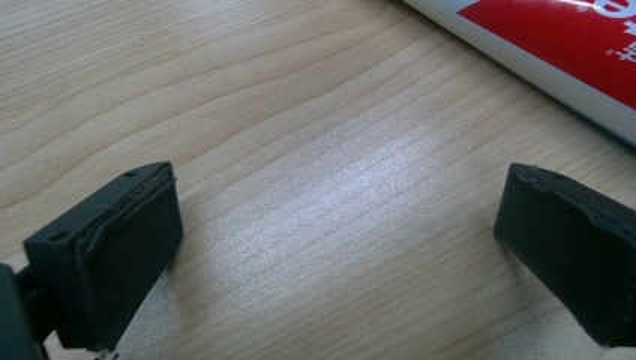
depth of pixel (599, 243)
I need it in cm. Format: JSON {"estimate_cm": 5.9}
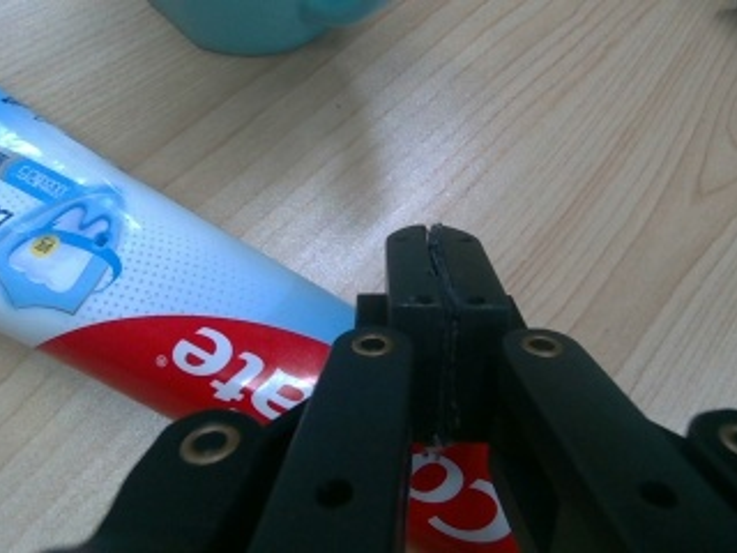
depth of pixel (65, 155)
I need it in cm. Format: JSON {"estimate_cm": 12.2}
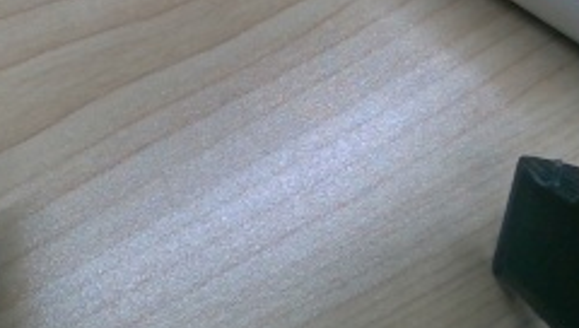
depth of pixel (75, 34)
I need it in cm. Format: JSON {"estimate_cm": 11.2}
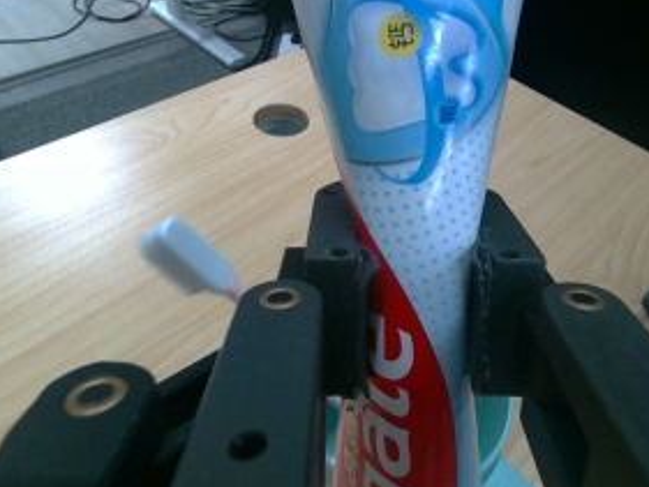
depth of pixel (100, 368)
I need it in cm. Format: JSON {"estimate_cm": 6.7}
